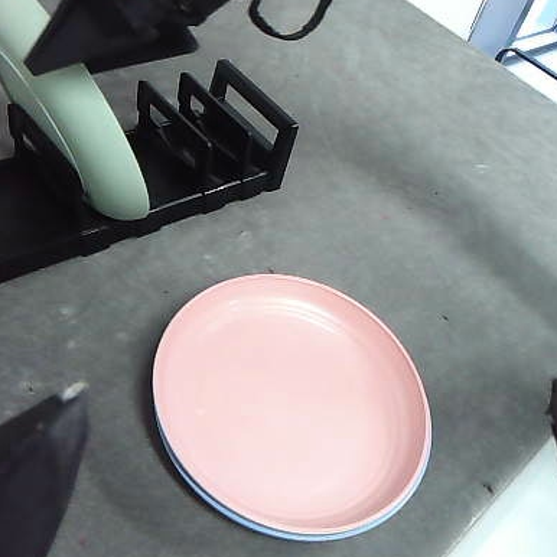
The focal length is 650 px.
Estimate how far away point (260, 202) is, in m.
0.644
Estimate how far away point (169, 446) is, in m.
0.412
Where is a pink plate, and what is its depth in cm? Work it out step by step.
Position in the image: (289, 397)
Edges: (167, 331), (417, 480)
Size in the image = √((417 - 167)² + (480 - 331)²) = 291 px
Physical size ≈ 20.0 cm
Distance = focal length × physical size / size in the image = 650 × 20.0 / 291 = 44.7 cm
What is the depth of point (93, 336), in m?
0.483
